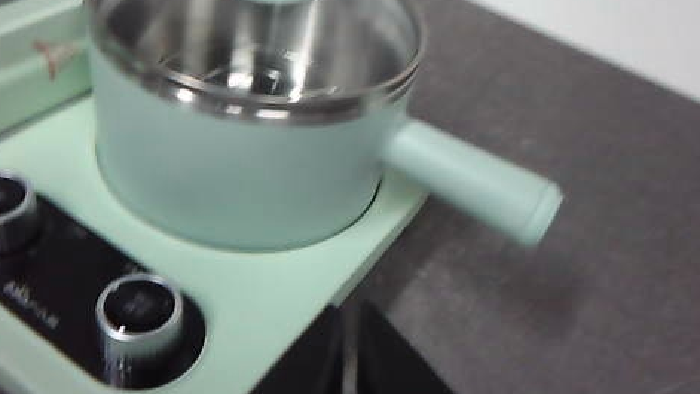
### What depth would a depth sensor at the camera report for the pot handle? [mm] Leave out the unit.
298

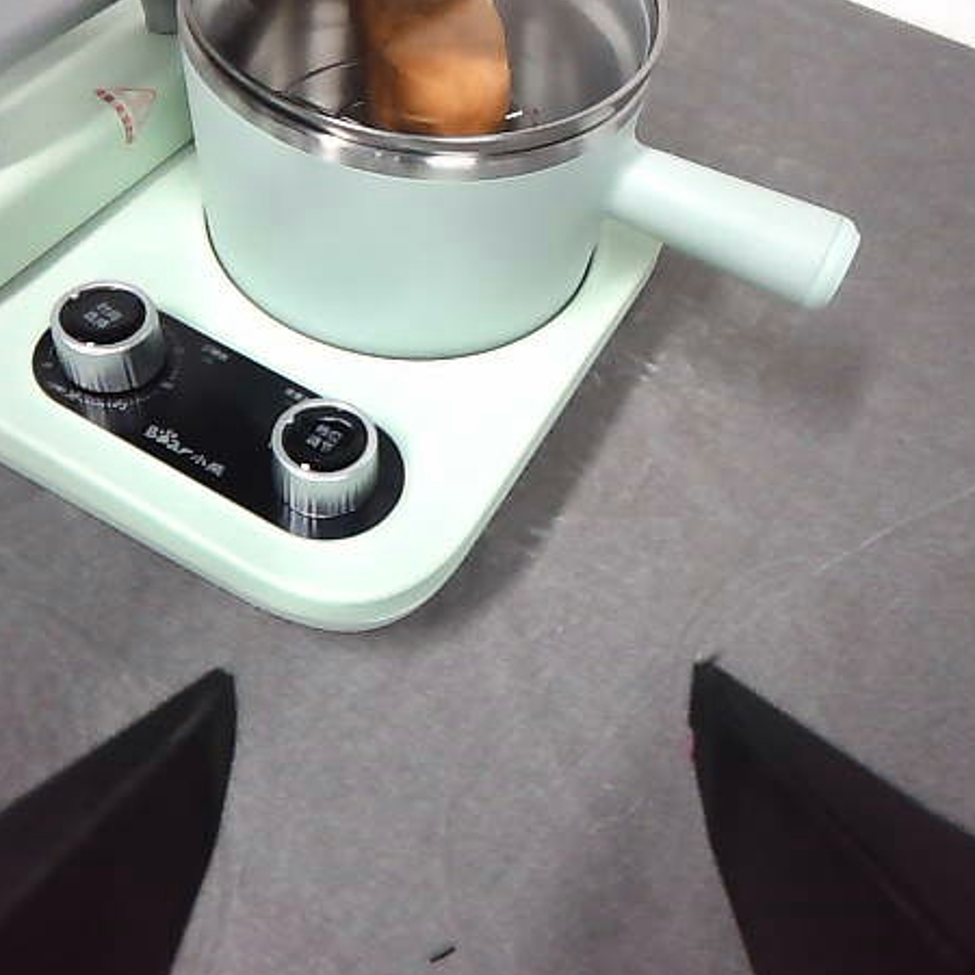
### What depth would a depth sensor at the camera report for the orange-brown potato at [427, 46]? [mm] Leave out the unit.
319

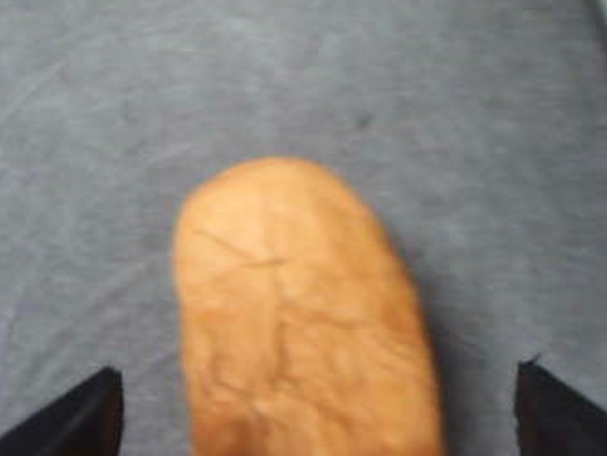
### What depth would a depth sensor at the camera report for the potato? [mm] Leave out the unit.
148

